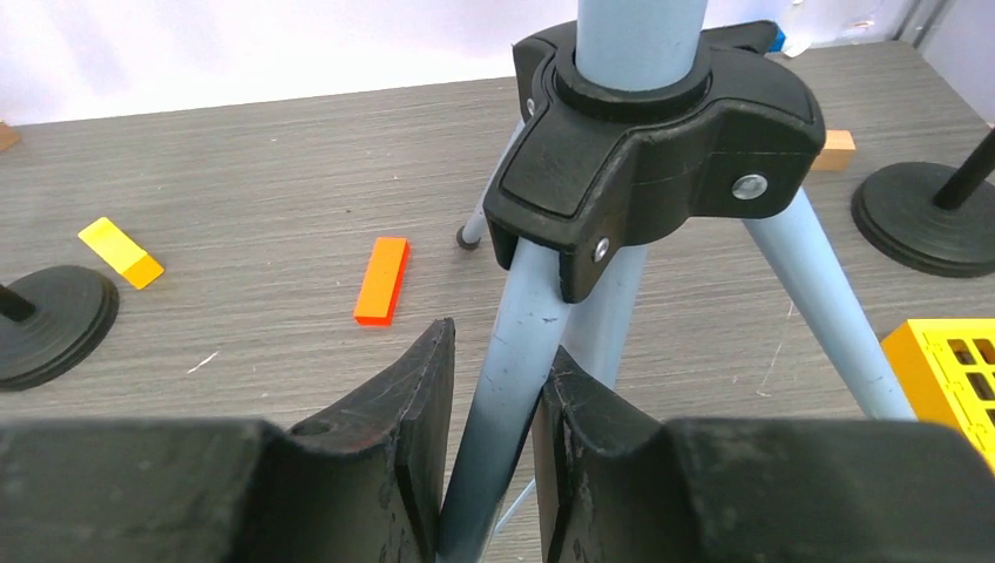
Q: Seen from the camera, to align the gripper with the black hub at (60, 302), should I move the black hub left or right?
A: Right.
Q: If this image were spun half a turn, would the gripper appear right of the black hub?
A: No.
